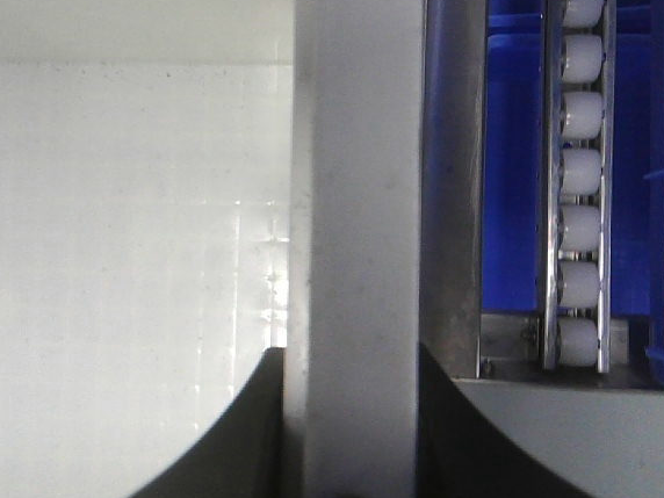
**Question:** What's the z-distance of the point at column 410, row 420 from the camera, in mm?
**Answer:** Roughly 78 mm.

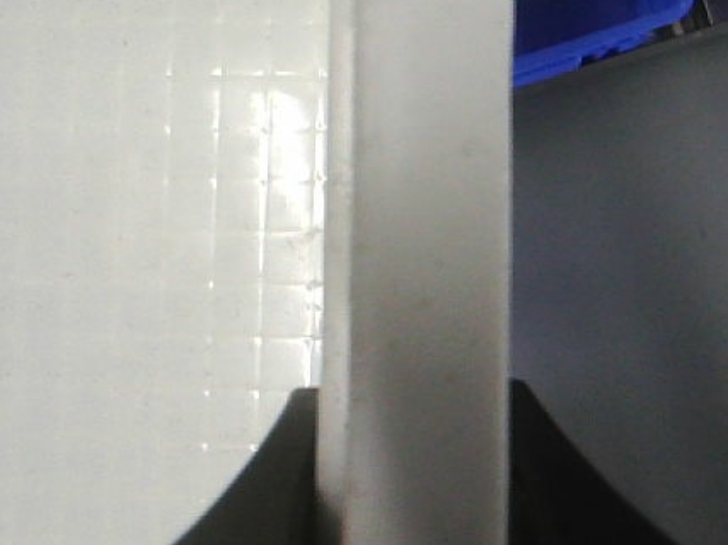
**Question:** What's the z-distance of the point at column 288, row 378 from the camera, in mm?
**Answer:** Roughly 300 mm.

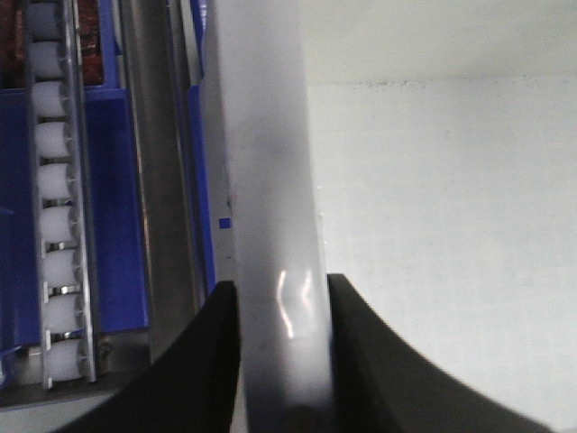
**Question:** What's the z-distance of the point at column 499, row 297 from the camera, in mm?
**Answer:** Roughly 306 mm.

